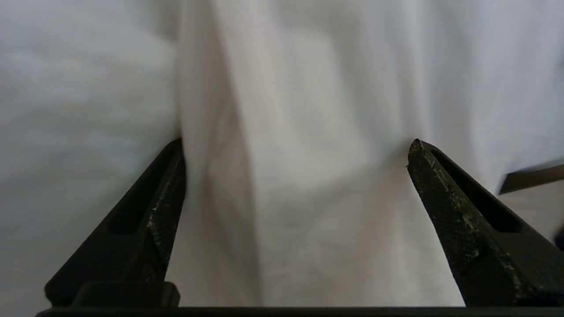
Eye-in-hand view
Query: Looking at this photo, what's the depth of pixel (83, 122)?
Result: Looks like 10.3 cm.
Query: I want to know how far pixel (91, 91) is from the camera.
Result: Pixel (91, 91) sits about 10.3 cm away.
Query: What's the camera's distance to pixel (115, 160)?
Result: Roughly 11.8 cm.
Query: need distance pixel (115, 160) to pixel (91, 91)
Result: Close to 3.0 cm.
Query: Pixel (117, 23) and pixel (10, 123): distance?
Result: It's about 4.9 cm.
